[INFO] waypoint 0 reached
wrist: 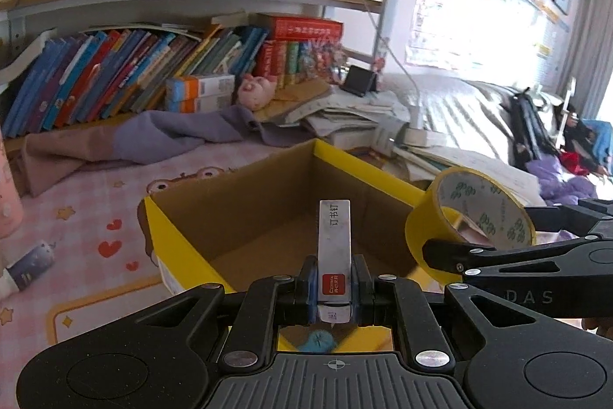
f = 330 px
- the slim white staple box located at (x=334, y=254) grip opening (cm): 1.4
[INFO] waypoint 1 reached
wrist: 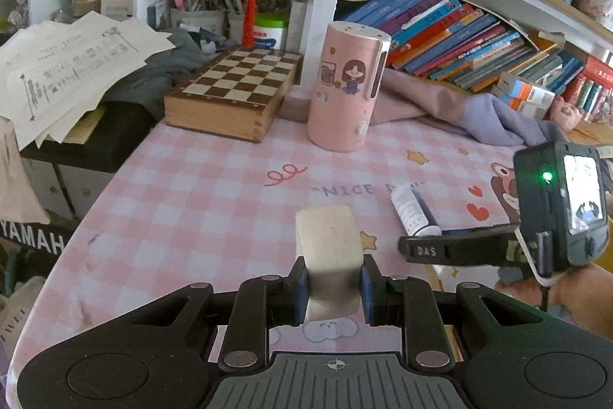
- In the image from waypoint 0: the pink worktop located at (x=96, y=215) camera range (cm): 38.5
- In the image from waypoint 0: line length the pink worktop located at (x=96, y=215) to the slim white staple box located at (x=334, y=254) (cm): 43.4
